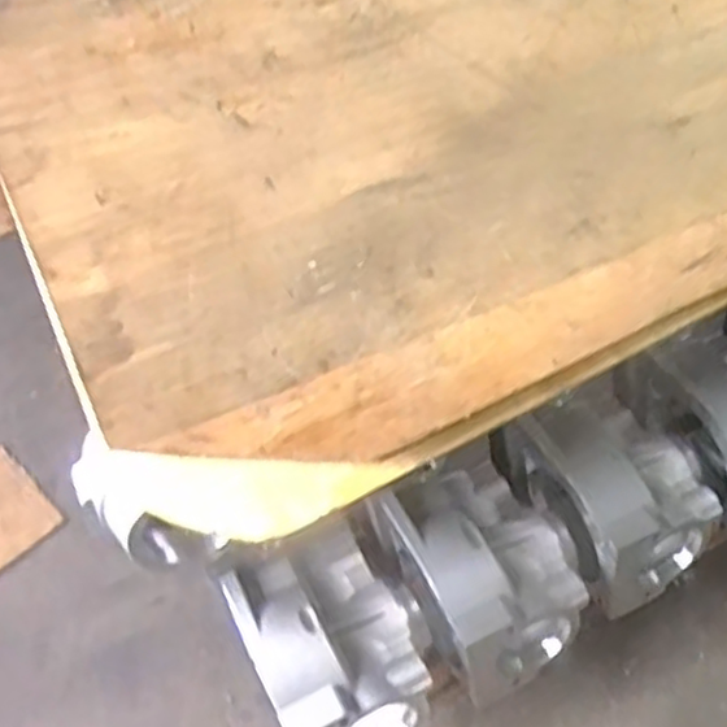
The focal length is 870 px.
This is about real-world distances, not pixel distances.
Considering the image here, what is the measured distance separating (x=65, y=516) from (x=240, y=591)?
636 millimetres

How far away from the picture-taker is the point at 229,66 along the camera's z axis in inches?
43.86

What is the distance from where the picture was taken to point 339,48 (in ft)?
3.66

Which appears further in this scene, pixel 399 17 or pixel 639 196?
pixel 399 17

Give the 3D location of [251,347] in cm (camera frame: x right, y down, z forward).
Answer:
(-9.4, -1.3, 74.2)

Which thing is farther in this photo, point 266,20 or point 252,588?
point 266,20

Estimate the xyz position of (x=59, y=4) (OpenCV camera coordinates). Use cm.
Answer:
(-43.5, -51.5, 129.5)

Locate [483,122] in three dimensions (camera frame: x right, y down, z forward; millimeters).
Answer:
(130, -259, 940)

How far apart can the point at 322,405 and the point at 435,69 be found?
536mm

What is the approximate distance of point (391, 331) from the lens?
72.6cm

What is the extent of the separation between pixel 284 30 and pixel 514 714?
913 mm

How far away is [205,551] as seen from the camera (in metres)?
0.79

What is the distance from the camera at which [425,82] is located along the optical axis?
1.01m

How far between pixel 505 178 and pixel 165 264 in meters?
0.34

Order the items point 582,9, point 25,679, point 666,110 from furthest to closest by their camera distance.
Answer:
1. point 25,679
2. point 582,9
3. point 666,110

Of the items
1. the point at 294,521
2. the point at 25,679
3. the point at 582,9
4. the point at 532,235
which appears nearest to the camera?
the point at 294,521

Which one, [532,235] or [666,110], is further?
[666,110]

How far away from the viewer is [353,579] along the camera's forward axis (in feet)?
2.79

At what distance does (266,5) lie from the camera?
49.12 inches

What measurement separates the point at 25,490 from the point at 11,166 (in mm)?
576

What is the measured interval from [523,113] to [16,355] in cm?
111.2

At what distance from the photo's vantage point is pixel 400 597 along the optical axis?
83.4 cm

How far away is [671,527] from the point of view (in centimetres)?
79.4
